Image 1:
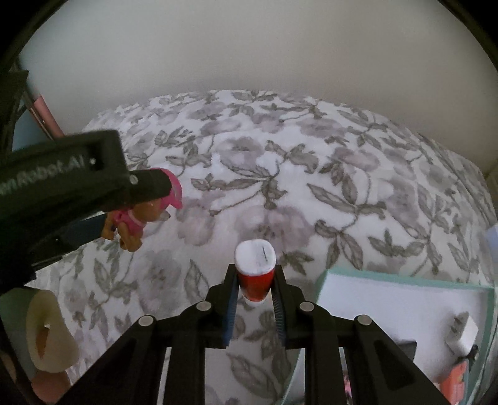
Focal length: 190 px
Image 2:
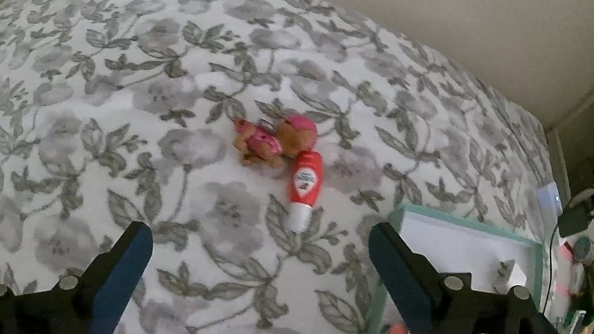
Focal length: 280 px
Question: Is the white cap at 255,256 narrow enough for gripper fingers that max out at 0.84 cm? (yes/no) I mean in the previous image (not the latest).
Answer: no

